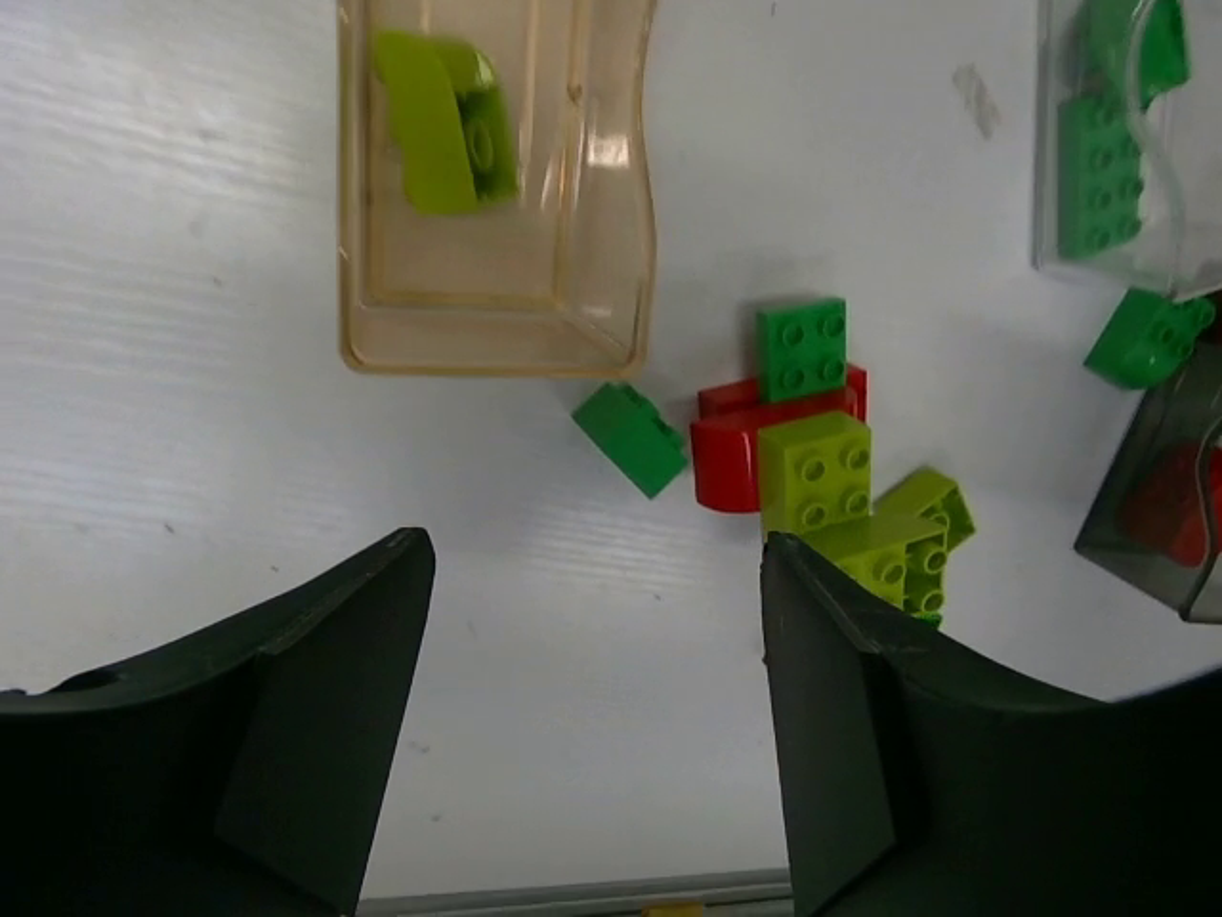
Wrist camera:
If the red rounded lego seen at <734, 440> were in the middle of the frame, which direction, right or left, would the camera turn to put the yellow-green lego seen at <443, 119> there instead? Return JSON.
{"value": "left"}
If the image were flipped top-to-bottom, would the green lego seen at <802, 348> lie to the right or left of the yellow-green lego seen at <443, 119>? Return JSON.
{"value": "right"}
